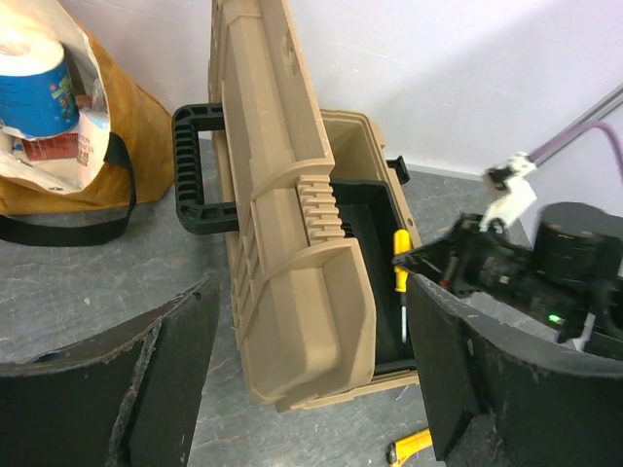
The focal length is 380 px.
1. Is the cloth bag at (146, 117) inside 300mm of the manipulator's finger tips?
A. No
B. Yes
A. No
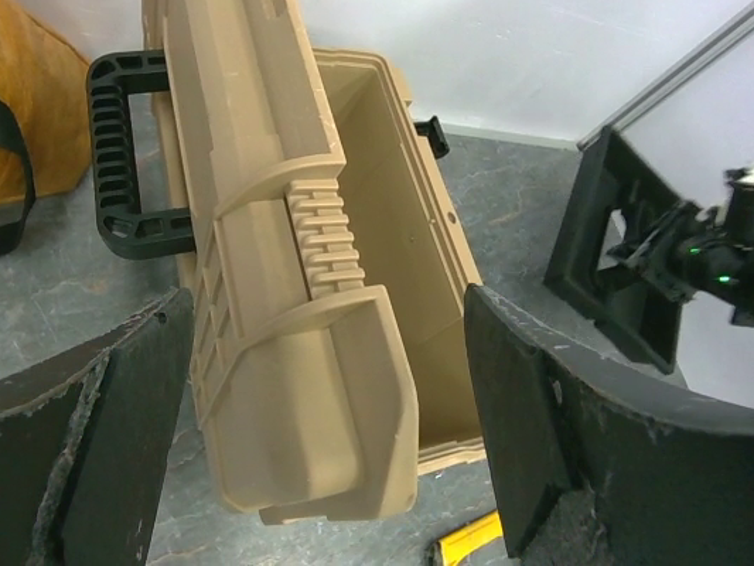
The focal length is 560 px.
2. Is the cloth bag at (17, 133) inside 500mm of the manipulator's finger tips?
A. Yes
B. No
A. Yes
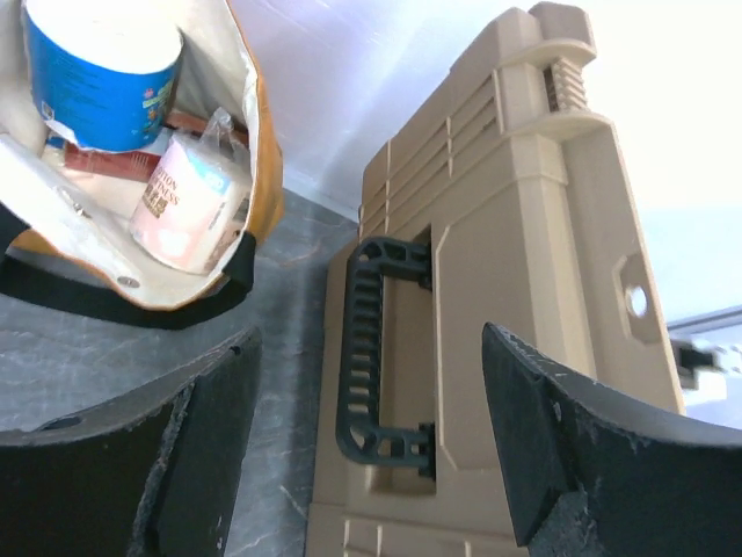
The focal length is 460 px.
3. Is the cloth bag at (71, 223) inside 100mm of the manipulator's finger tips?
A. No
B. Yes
A. No
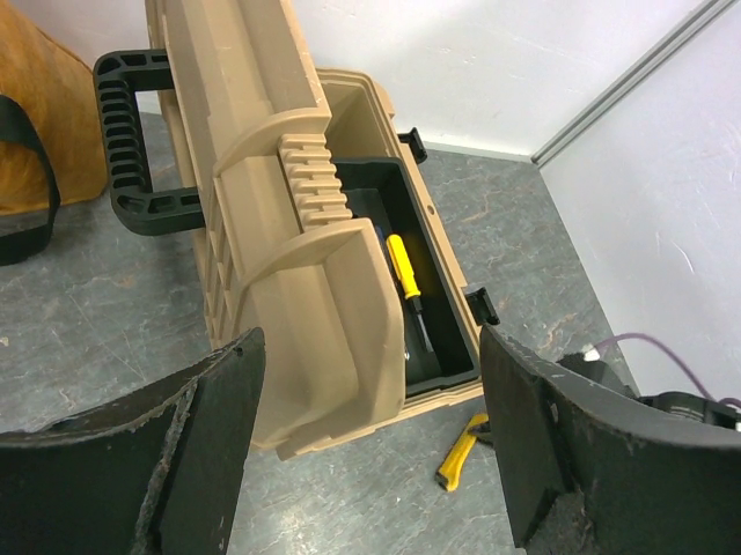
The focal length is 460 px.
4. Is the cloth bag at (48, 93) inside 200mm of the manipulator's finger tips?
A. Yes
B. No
B. No
